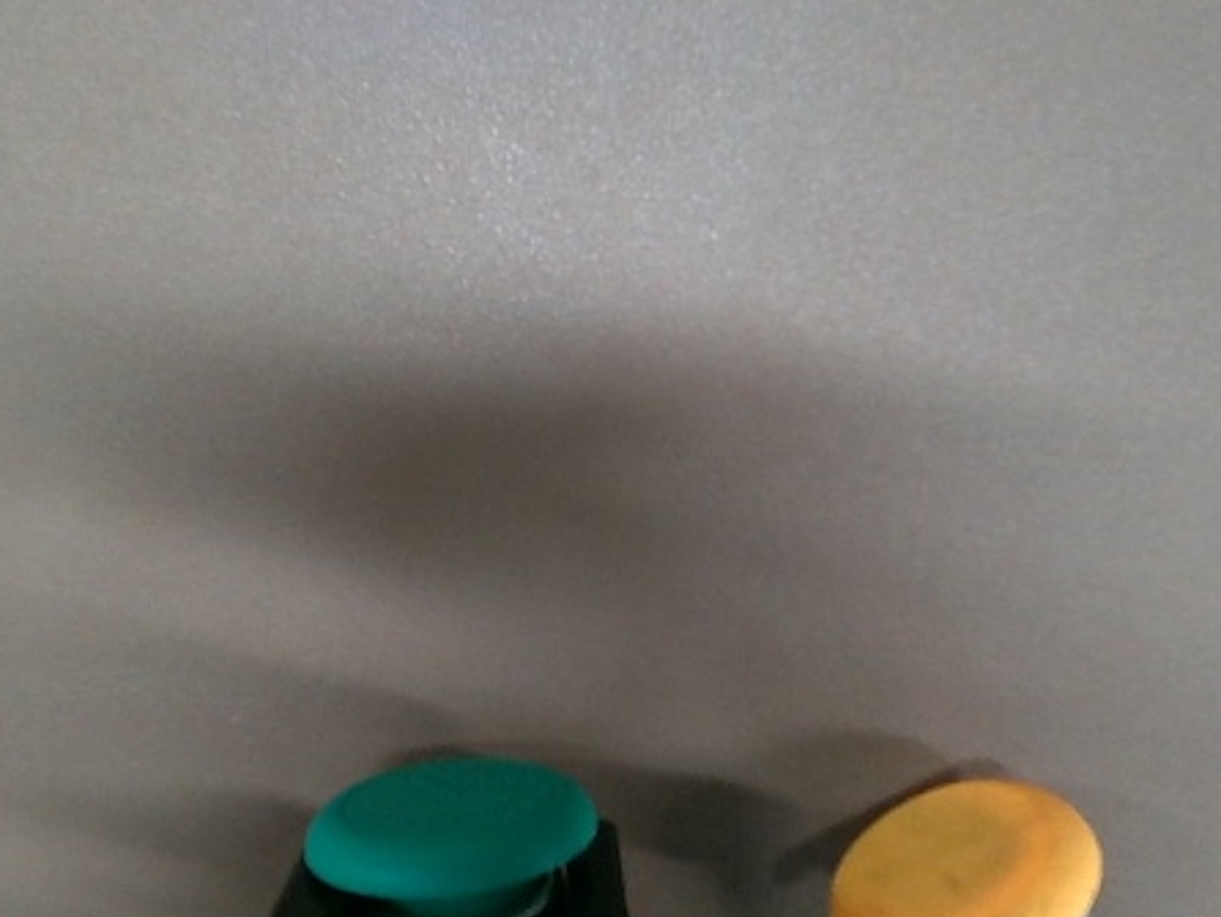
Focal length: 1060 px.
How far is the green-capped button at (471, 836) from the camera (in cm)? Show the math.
Real size ~ 3.7 cm
Opposite edges: (305, 836), (592, 836)
Size in pixels = 592 - 305 = 287 px
Distance from the camera = focal length * real size / size in pixels = 1060 * 3.7 / 287 = 13.7 cm
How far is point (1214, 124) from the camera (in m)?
0.15
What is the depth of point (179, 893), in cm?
17.5
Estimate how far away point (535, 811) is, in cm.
14.0
